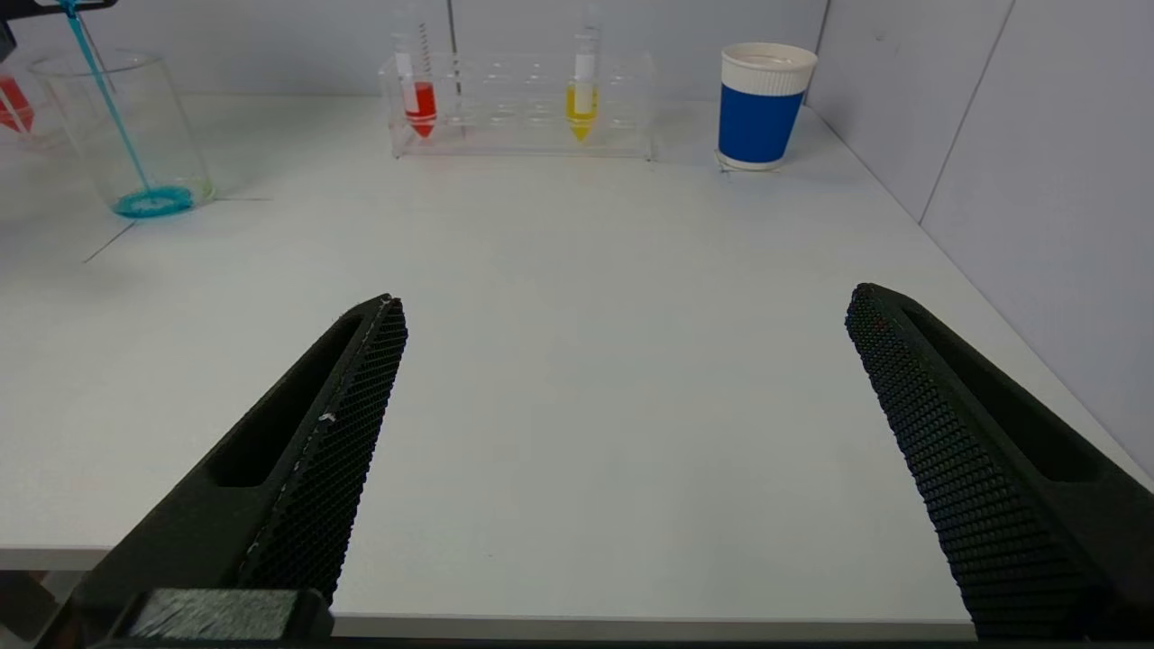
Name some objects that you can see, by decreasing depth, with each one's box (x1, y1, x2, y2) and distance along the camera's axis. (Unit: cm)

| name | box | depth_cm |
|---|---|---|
| clear test tube rack | [380, 52, 654, 160] | 60.2 |
| test tube | [566, 5, 601, 142] | 50.7 |
| test tube | [393, 3, 436, 138] | 48.8 |
| blue paper cup | [718, 42, 818, 170] | 46.4 |
| clear glass beaker | [29, 50, 215, 218] | 40.3 |

